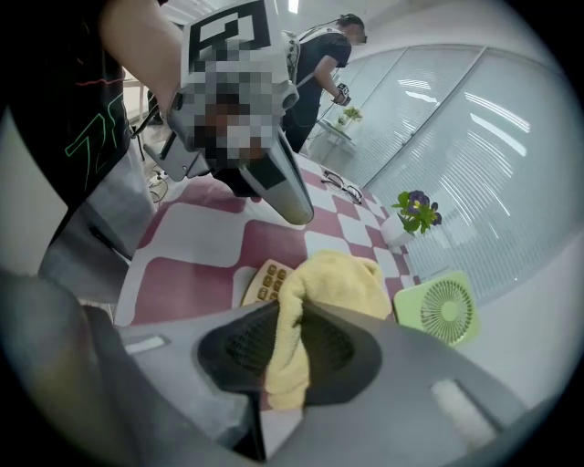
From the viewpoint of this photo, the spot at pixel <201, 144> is 7 cm away.
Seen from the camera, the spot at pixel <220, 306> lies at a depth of 10 cm.
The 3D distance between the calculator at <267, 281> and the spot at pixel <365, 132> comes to 177 cm.
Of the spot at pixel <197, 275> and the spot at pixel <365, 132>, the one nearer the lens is the spot at pixel <197, 275>.
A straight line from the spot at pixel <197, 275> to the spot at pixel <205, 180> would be 13 cm long.
